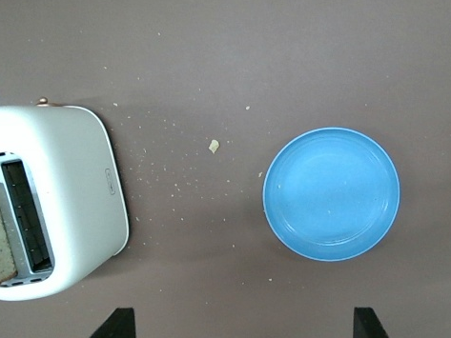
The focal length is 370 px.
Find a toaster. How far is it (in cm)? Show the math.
Location: (44, 152)
Edge pixels: (22, 106), (65, 289)
Apparent size = sqrt((65 - 22)^2 + (289 - 106)^2) = 188 px
Physical size: about 21.1 cm
Depth = focal length * physical size / apparent size = 370 * 21.1 / 188 = 41.5 cm
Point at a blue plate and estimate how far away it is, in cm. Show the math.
Location: (330, 197)
Edge pixels: (263, 194), (399, 194)
Apparent size = 399 - 263 = 136 px
Physical size: about 19.7 cm
Depth = focal length * physical size / apparent size = 370 * 19.7 / 136 = 53.6 cm
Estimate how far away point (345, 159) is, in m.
0.54
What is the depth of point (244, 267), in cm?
57.8
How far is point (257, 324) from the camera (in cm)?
59.3
